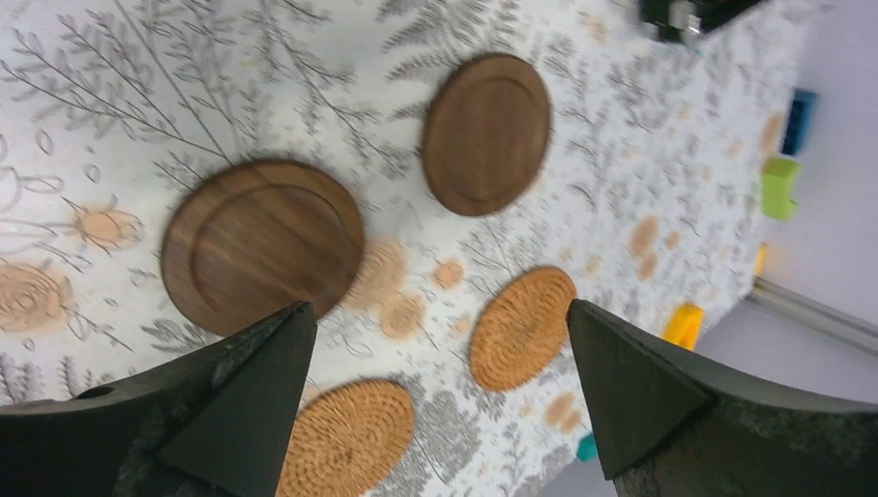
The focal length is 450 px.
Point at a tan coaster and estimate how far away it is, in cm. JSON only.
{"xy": [520, 335], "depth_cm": 33.9}
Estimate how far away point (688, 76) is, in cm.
33.7
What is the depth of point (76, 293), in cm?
17.1
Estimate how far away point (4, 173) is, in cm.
14.7
